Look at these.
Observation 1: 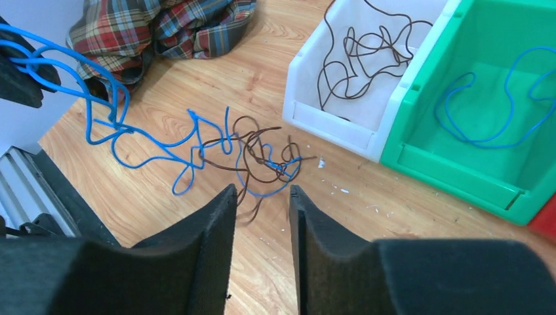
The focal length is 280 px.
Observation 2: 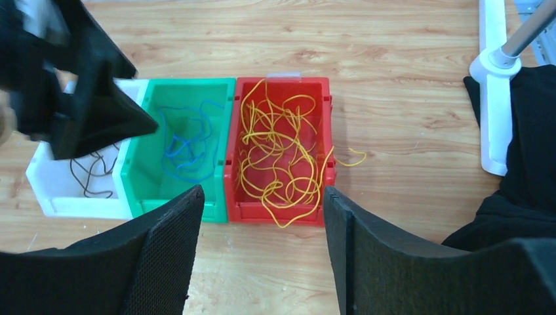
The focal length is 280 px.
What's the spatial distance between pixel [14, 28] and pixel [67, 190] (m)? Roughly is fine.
0.29
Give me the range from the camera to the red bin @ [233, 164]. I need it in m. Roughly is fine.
0.32
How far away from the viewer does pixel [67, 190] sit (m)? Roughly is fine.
0.38
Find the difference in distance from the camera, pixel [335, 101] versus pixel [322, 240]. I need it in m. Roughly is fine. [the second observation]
0.09
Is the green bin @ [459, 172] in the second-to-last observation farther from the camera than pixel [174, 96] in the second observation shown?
no
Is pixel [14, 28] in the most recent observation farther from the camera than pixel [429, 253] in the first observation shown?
yes
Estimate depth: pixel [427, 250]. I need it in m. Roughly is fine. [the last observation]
0.06
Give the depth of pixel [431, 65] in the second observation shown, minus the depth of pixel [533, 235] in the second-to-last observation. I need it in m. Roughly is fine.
0.21
